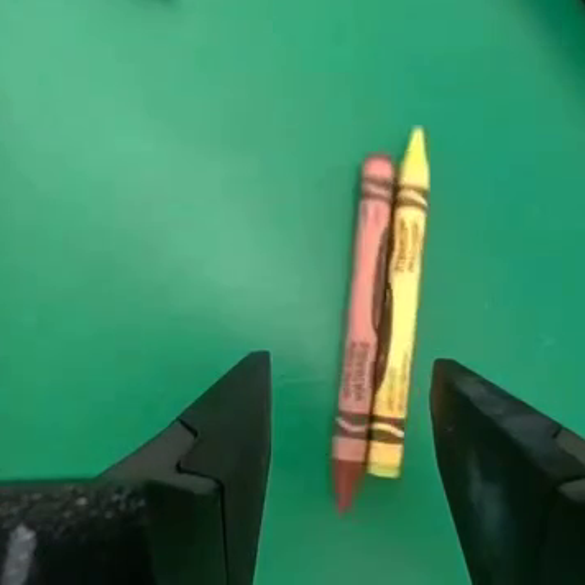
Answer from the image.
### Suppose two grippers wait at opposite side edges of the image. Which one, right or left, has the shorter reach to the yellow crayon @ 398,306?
right

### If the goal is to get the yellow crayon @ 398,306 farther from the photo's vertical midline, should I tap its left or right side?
left

